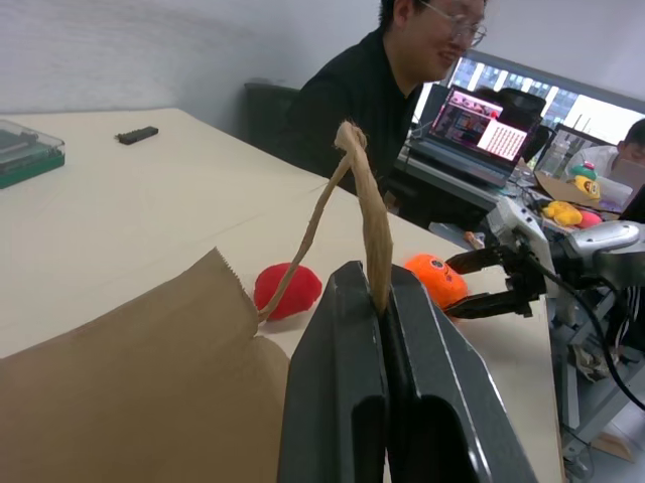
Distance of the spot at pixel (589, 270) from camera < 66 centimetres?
Yes.

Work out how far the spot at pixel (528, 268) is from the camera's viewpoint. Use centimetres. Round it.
Roughly 40 centimetres.

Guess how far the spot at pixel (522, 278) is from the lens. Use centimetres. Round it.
Roughly 40 centimetres.

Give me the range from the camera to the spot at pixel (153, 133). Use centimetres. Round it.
Roughly 75 centimetres.

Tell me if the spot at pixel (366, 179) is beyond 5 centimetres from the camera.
Yes.

